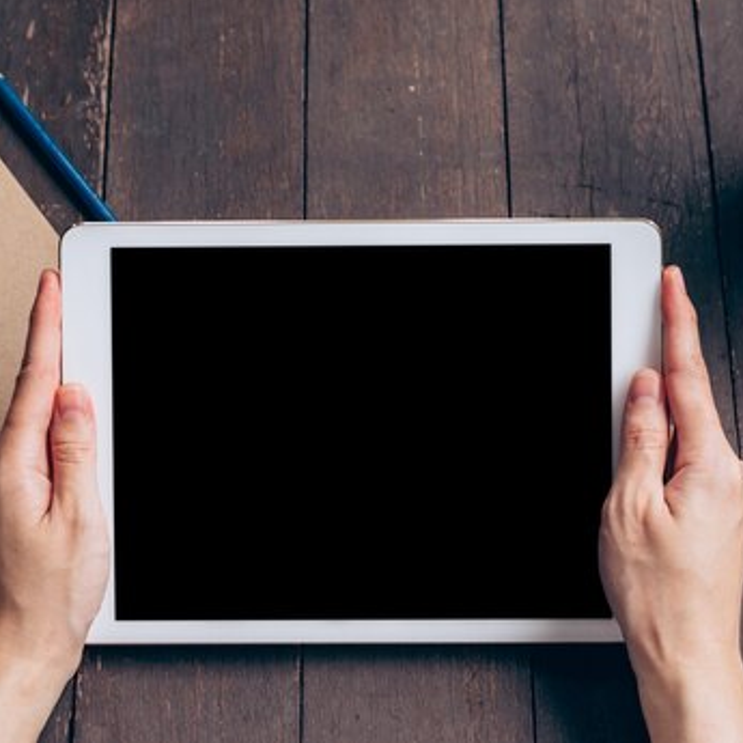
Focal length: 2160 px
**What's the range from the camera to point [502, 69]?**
98.8 cm

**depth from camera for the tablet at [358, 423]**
90.0 cm

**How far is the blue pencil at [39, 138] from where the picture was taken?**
97.2 cm

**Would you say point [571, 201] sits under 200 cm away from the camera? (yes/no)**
Yes

